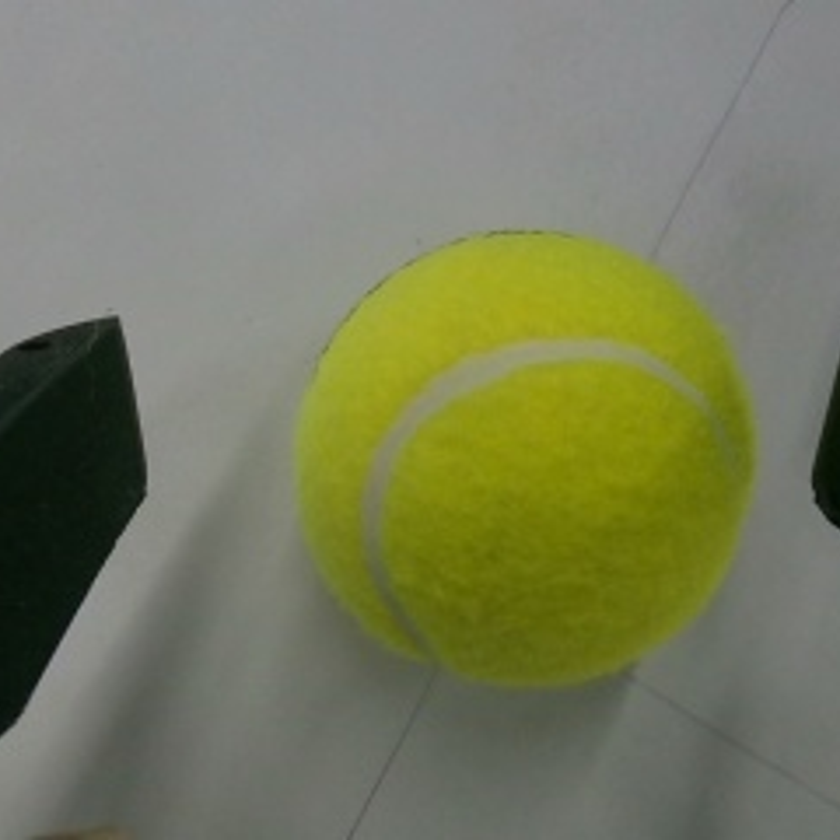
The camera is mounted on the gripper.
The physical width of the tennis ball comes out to 2 inches.
